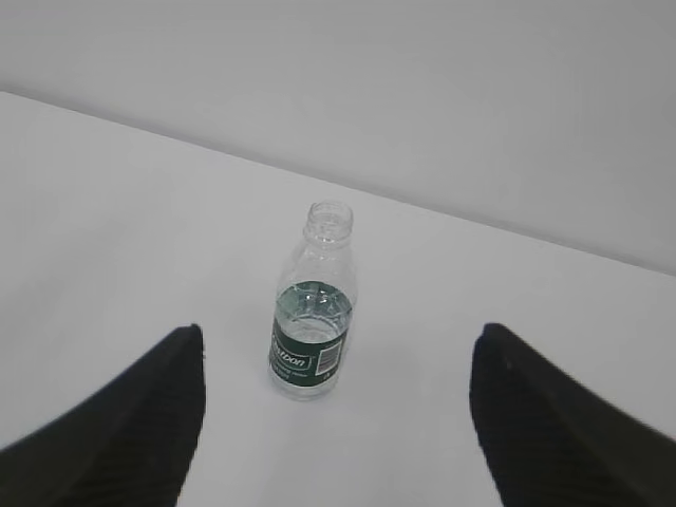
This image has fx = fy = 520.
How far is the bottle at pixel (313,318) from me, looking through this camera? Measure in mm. It's 360 millimeters away.
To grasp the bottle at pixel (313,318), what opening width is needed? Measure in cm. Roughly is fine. I'd put it at 6 centimeters.
